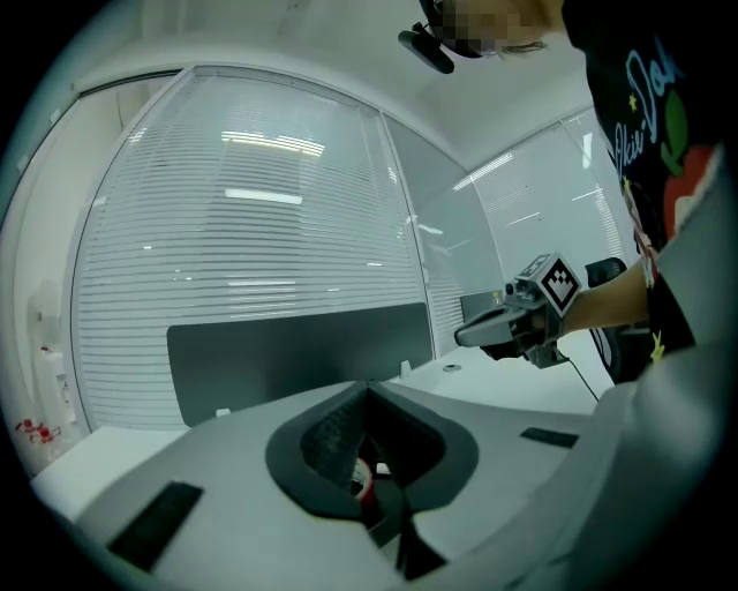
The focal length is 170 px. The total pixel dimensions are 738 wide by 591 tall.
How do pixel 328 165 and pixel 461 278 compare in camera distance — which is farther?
pixel 461 278

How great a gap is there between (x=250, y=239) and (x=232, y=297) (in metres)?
0.166

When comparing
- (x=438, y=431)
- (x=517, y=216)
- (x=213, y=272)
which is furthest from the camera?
(x=517, y=216)

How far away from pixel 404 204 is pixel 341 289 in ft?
1.791

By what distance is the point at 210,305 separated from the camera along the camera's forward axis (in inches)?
13.46

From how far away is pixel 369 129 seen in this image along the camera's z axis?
806mm

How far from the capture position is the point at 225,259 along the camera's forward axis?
37.7 cm

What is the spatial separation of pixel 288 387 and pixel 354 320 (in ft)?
0.804

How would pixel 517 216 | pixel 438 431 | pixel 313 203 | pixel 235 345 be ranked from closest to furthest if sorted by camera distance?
pixel 438 431
pixel 235 345
pixel 313 203
pixel 517 216

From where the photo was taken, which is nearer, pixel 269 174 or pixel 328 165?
pixel 269 174

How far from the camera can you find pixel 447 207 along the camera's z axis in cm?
103.3

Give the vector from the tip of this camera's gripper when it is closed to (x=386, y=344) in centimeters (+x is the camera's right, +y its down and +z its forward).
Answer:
(5.7, 11.3, 42.9)

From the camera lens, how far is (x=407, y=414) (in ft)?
0.199

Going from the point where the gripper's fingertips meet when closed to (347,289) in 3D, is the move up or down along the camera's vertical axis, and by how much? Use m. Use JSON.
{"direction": "up", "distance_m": 0.064}

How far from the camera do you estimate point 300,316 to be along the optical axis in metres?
0.410

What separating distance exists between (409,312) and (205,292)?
0.622 meters

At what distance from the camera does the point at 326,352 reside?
432 millimetres

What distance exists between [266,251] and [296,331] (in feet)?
0.795

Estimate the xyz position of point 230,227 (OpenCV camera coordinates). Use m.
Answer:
(-0.375, -0.177, 0.391)

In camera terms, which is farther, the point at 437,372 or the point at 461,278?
the point at 461,278

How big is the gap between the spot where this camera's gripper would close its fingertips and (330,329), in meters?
0.355

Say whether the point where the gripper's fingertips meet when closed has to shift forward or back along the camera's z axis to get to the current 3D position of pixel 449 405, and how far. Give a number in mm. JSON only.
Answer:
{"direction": "back", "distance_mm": 49}

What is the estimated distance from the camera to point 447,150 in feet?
4.399

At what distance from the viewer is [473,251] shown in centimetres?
111.3

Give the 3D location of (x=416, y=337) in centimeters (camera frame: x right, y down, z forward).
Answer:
(18.5, 16.7, 61.6)

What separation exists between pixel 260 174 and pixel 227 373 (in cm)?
58.5

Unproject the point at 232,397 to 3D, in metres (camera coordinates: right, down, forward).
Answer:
(-0.296, 0.233, 0.293)
